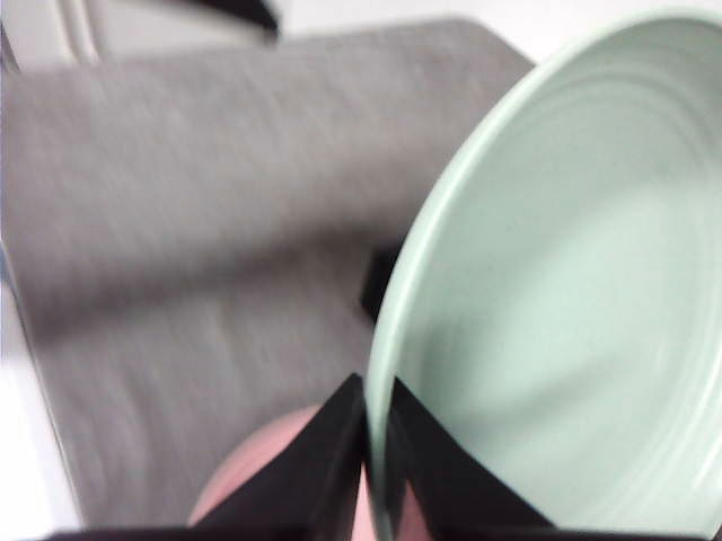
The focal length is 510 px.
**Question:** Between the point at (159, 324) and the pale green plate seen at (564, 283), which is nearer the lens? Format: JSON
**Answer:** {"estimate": "pale green plate seen at (564, 283)"}

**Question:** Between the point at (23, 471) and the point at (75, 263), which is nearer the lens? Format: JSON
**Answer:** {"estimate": "point at (23, 471)"}

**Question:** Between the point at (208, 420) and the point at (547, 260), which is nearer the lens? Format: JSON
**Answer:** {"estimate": "point at (547, 260)"}

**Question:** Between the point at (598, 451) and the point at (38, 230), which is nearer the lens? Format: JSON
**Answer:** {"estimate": "point at (598, 451)"}

